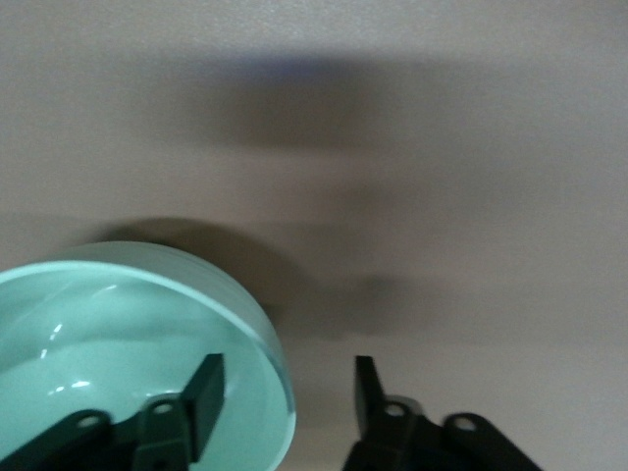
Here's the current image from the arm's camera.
Question: Check which of the spot at (39,439) and the green bowl at (119,335) is farther from the camera. Reply in plain English.
Answer: From the camera's viewpoint, the farther of the spot at (39,439) and the green bowl at (119,335) is the green bowl at (119,335).

Question: Please give distance of the spot at (548,149) from the spot at (117,91). Reply in plain English.
Answer: The estimated distance from the spot at (117,91) to the spot at (548,149) is 17.6 cm.

Question: For this image, determine the depth of the spot at (548,149). Reply in plain English.
Answer: In camera coordinates, the spot at (548,149) has a depth of 15.8 cm.

Question: I want to know how far the spot at (117,91) is from the camera. Reply in plain English.
Answer: From the viewpoint of this photo, the spot at (117,91) is 14.7 cm away.

Question: From this vantage point, how far off is the spot at (344,38)? Reply in plain English.
Answer: Judging by eye, the spot at (344,38) is 13.9 cm from the camera.

Question: Please tell me the depth of the spot at (164,219) as seen from the camera. Reply in plain English.
Answer: The camera sees the spot at (164,219) at a depth of 17.0 cm.

Question: How much distance separates the camera from the spot at (62,431)? Reply in plain English.
Answer: The camera is separated from the spot at (62,431) by 10.2 cm.

Question: The spot at (178,169): less than 40 cm from camera? True or false?
Answer: true

